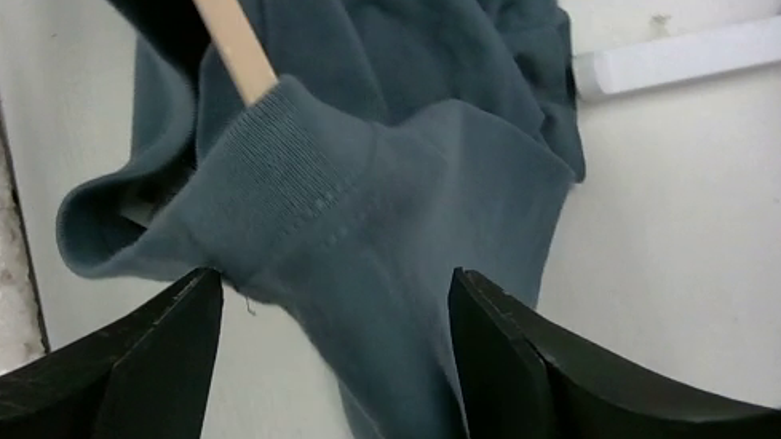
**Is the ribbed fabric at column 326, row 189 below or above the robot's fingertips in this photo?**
The ribbed fabric at column 326, row 189 appears above the robot's fingertips in the photo.

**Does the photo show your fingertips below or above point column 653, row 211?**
In the photo, the fingertips are below point column 653, row 211.

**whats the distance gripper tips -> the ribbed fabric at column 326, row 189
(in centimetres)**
I'd put it at 3.6 centimetres.

